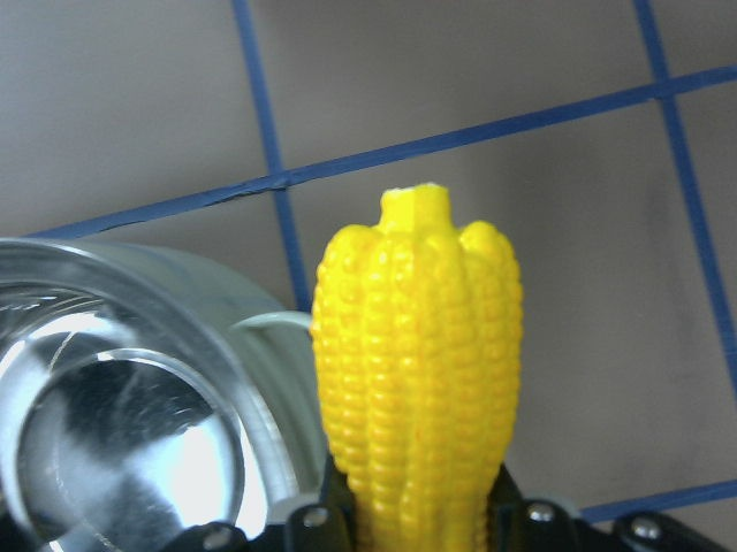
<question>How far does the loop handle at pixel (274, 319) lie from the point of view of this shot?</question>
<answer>21.4 centimeters</answer>
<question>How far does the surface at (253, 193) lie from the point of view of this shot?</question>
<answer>33.9 centimeters</answer>
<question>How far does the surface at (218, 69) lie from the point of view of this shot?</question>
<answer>34.3 centimeters</answer>
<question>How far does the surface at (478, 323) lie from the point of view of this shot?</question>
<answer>11.6 centimeters</answer>
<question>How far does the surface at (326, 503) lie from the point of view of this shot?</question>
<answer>11.9 centimeters</answer>
